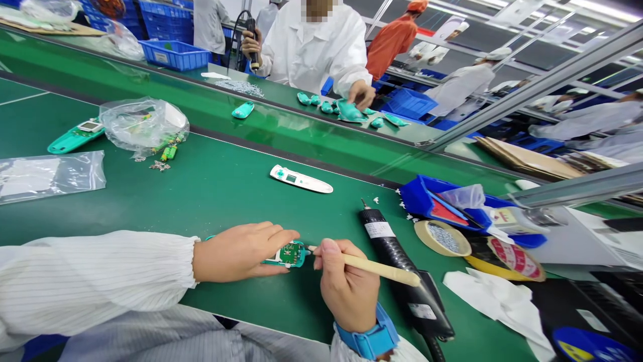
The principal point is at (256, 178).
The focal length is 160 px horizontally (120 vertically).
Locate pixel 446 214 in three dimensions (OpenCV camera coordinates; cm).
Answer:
(35.3, 8.8, 29.5)

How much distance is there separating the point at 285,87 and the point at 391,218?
95.8cm

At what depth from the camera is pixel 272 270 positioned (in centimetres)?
19.4

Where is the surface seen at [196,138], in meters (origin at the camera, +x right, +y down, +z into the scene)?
(-0.141, -0.127, 0.368)

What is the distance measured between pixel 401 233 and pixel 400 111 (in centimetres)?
317.4

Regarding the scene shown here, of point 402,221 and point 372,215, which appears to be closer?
point 372,215

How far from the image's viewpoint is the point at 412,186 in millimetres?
354

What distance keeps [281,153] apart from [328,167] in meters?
0.12

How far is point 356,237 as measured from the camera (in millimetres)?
272

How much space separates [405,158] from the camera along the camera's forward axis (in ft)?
2.03

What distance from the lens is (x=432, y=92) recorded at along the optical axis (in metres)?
2.43

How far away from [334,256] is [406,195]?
12.88 inches

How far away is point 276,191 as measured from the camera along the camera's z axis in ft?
1.00

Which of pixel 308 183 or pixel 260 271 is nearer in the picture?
pixel 260 271

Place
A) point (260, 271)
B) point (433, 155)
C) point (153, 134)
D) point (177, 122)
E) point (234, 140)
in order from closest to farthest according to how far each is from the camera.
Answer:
1. point (260, 271)
2. point (153, 134)
3. point (177, 122)
4. point (234, 140)
5. point (433, 155)

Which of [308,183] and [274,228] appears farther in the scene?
[308,183]

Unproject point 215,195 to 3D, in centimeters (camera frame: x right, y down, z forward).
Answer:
(-7.2, 3.8, 27.4)

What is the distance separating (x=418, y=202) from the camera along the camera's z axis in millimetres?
321

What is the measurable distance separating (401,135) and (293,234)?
2.997 feet

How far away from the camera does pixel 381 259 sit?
245mm

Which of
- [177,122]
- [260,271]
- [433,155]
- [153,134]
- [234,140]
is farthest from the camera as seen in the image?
[433,155]

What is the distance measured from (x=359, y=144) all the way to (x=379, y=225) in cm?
50.5

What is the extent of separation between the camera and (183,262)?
0.515 feet
